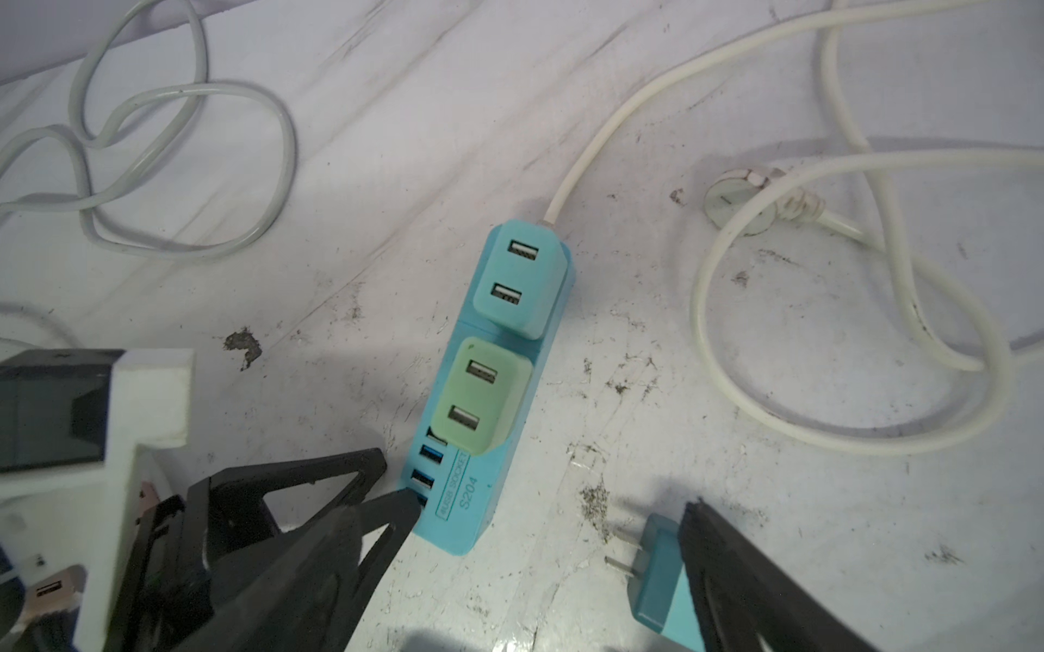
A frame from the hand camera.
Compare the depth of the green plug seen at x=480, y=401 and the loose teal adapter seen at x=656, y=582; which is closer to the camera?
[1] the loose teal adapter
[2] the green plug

[2] the green plug

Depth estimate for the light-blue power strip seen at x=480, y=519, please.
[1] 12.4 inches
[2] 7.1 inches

[2] 7.1 inches

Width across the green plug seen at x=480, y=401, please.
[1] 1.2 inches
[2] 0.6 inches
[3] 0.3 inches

[1] 1.2 inches

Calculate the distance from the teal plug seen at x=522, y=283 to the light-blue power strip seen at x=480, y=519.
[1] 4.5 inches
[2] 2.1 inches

[1] 4.5 inches

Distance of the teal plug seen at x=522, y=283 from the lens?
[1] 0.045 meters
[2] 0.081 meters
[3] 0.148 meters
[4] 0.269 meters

[3] 0.148 meters

